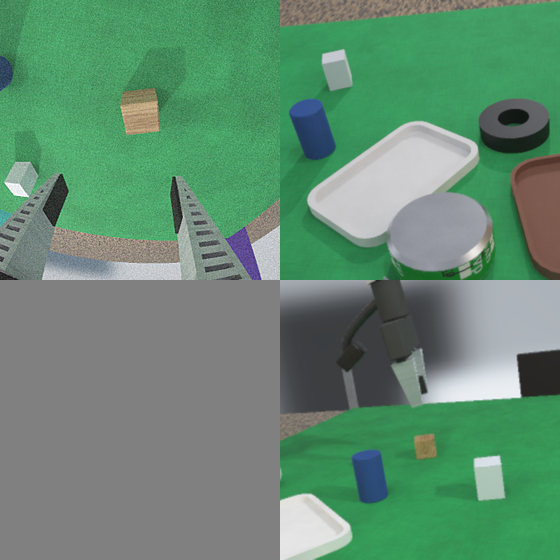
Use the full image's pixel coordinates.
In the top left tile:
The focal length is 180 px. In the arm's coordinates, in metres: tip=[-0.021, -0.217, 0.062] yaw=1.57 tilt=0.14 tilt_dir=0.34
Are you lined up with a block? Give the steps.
Block: at (22, 179)
Going straight down, the gripper lands at: (123, 109)
Gap right in the image ≈ -0.140 m
Gap up in the image ≈ -0.073 m
Image right, in the arm's axes = (cos(yaw), sin(yaw)) = (cos(1.57), sin(1.57)) = (0.001, 1.000)
Image up, in the arm's axes = (-sin(yaw), cos(yaw)) = (-1.000, 0.001)
Move = gap right * image right + gap up * image up = -0.140 * (0.001, 1.000) + (-0.073) * (-1.000, 0.001) = (0.073, -0.140) m
Goal = tip + move = (-0.021, -0.217) + (0.073, -0.140) = (0.052, -0.357) m
Length of the move = sqrt(0.073^2 + (-0.140)^2) = 0.158 m
Lined up (within 0.02 m)? 0.158 >= 0.02, so no
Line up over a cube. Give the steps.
Cube: at (140, 111)
Going straight down, the gripper lands at: (123, 109)
Gap right in the image ≈ 0.016 m
Gap up in the image ≈ 0.013 m
Image right, in the arm's axes = (cos(yaw), sin(yaw)) = (cos(1.57), sin(1.57)) = (0.001, 1.000)
Image up, in the arm's axes = (-sin(yaw), cos(yaw)) = (-1.000, 0.001)
Move = gap right * image right + gap up * image up = 0.016 * (0.001, 1.000) + 0.013 * (-1.000, 0.001) = (-0.013, 0.016) m
Goal = tip + move = (-0.021, -0.217) + (-0.013, 0.016) = (-0.034, -0.201) m
Length of the move = sqrt((-0.013)^2 + 0.016^2) = 0.021 m
Lined up to begin with (within 0.02 m)? 0.021 >= 0.02, so no
